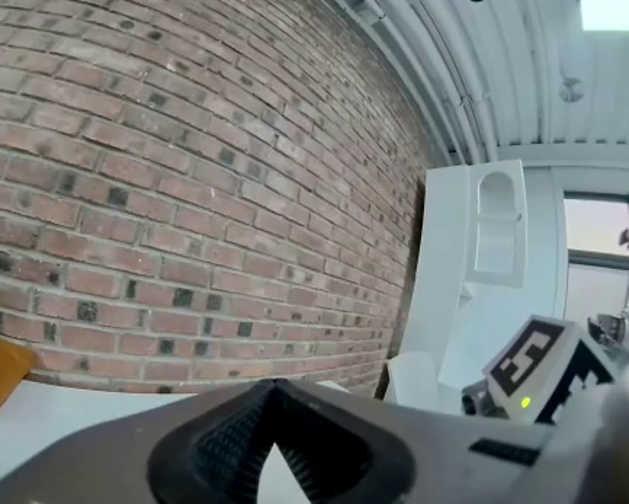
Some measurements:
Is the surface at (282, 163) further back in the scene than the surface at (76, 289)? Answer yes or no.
Yes
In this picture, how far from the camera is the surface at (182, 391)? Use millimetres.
394
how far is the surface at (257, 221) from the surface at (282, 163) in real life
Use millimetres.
189
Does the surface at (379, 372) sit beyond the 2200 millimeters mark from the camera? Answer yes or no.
No
